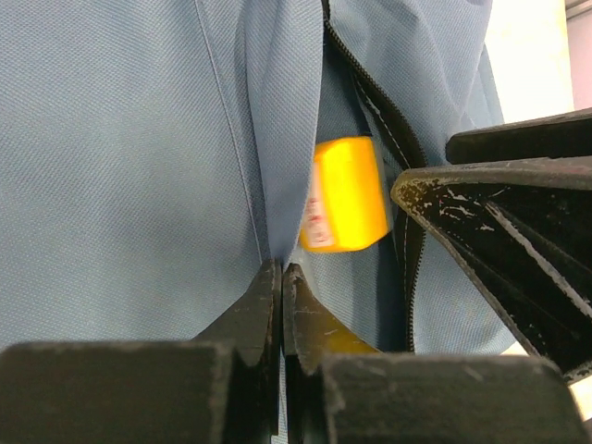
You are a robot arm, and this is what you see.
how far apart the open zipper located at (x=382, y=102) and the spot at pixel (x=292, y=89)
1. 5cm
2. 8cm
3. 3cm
1
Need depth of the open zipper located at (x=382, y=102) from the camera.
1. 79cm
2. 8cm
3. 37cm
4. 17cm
4
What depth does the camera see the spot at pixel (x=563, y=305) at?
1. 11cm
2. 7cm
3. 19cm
1
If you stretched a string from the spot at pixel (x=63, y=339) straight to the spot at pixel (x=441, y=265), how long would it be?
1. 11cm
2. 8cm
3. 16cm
3
